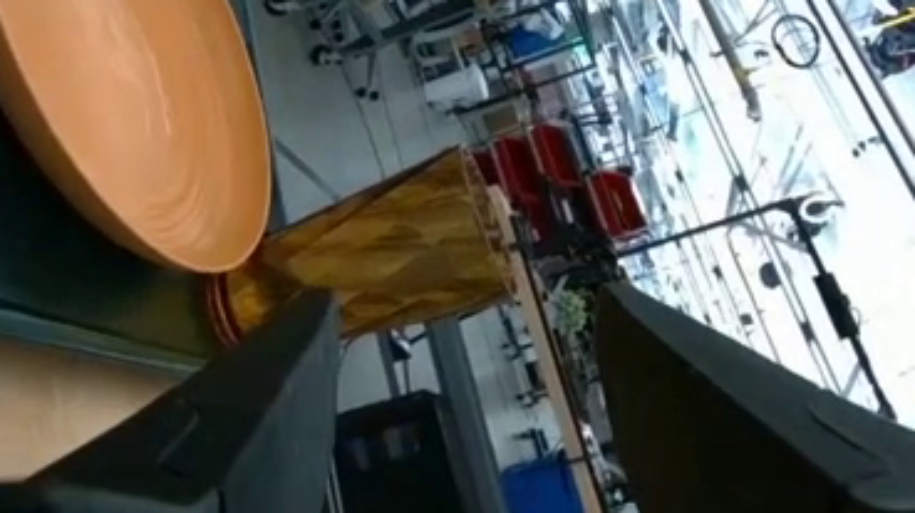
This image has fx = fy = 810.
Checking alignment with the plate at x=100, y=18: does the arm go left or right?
It's left for the plate at x=100, y=18.

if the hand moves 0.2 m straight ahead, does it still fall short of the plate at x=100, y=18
Yes.

